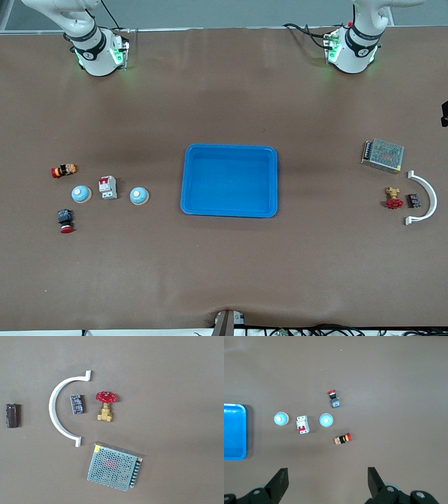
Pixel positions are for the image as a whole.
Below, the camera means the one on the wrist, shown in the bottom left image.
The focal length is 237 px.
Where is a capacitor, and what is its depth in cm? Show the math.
Pixel: (13, 416)
Edges: (13, 404), (13, 427)
Span in pixels = 427 - 404 = 23 px
Physical span ≈ 6.3 cm
Distance from the camera = focal length * physical span / span in pixels = 237 * 6.3 / 23 = 64.9 cm
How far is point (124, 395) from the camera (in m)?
0.610
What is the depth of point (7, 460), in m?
0.666
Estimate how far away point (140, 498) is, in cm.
65.9
